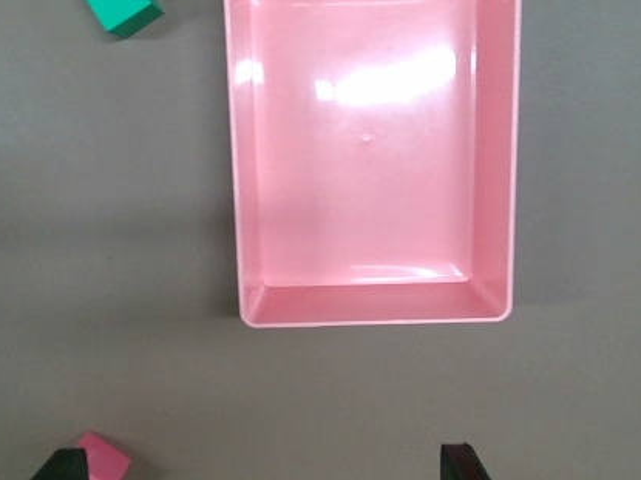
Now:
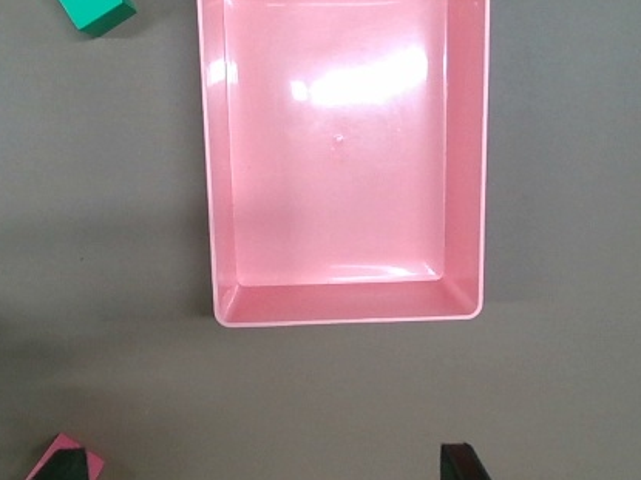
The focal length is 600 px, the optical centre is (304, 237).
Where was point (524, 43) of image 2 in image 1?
[554, 41]
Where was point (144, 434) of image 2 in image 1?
[170, 433]
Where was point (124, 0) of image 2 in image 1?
[152, 2]
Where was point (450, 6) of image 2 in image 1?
[479, 4]
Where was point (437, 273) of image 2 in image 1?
[465, 275]
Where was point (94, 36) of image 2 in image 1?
[123, 37]
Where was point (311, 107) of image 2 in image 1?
[337, 107]
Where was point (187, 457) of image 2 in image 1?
[212, 457]
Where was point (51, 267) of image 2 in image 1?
[79, 267]
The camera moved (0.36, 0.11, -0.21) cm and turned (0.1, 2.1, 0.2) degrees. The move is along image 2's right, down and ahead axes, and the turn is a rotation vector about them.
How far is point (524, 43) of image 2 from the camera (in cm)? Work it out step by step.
In image 1: (554, 41)
Lens distortion: small
With the camera's turn undone = (554, 41) rotated by (-0.1, -2.1, -0.2) degrees = (528, 44)
Shift in x = 528 − 524 = 4 px, too small to triangulate
Depth by eye ≈ 58.8 cm
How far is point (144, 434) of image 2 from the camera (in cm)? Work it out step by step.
In image 1: (170, 433)
Lens distortion: small
With the camera's turn undone = (170, 433) rotated by (-0.1, -2.1, -0.2) degrees = (147, 436)
Shift in x = 147 − 144 = 3 px, too small to triangulate
Depth by eye ≈ 66.5 cm
